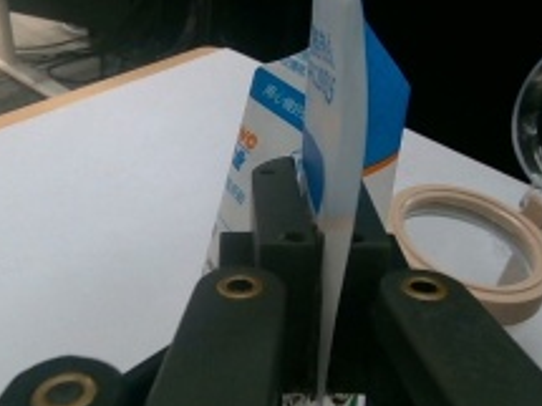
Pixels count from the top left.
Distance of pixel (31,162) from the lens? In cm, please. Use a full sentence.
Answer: The distance from the camera to pixel (31,162) is 40.1 cm.
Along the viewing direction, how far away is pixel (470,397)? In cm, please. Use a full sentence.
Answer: Pixel (470,397) has a depth from the camera of 5.7 cm.
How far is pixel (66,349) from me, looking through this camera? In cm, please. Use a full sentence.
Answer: The estimated depth of pixel (66,349) from the camera is 28.0 cm.
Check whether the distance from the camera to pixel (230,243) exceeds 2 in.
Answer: yes
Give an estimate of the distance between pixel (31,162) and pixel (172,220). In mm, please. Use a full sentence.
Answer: Measured point to point, pixel (31,162) and pixel (172,220) are 121 mm apart.
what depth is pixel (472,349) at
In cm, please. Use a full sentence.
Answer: From the viewpoint of this photo, pixel (472,349) is 6.5 cm away.
